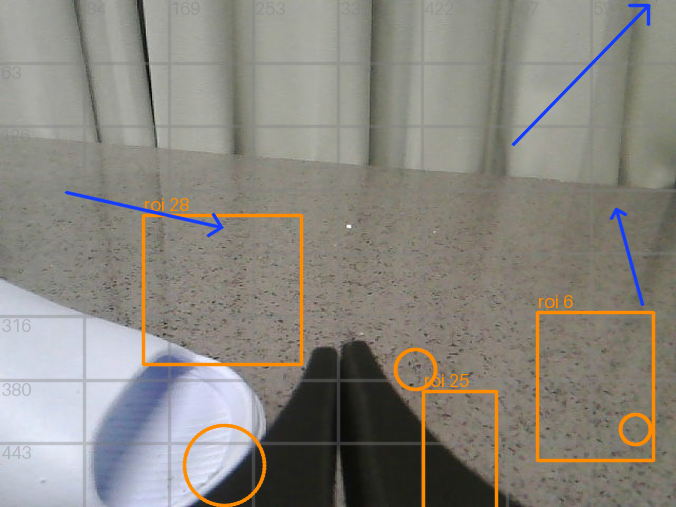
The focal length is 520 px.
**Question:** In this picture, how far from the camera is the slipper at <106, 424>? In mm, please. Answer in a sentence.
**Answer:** The slipper at <106, 424> sits about 168 millimetres away.

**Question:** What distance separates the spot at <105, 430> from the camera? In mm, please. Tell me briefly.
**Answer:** About 170 millimetres.

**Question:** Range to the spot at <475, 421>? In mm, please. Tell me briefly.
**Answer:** Somewhere near 232 millimetres.

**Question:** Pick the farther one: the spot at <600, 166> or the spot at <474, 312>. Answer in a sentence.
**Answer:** The spot at <600, 166> is the more distant one.

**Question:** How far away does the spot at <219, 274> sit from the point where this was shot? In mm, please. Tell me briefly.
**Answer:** Close to 349 millimetres.

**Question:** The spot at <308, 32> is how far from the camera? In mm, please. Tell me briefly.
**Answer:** Approximately 583 millimetres.

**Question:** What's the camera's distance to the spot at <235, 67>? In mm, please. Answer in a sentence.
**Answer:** It's roughly 616 millimetres from the lens.

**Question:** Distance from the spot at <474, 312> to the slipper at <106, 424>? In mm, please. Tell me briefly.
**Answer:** Somewhere around 219 millimetres.

